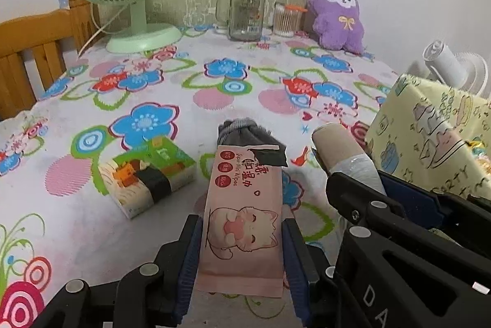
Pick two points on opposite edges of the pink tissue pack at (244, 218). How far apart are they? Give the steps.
True size ≈ 3.8 cm
Endpoints: (204, 216), (280, 221)
Size in pixels = √((280 - 204)² + (221 - 216)²) = 76 px
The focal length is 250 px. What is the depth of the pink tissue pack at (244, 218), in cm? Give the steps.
Depth = focal length · true size / size in pixels = 250 · 3.8 / 76 = 12.5 cm
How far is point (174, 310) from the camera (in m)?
0.065
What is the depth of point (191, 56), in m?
0.432
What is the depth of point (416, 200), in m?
0.105
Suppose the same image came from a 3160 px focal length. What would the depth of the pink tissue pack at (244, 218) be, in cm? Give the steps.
Depth = focal length · true size / size in pixels = 3160 · 3.8 / 76 = 158.0 cm
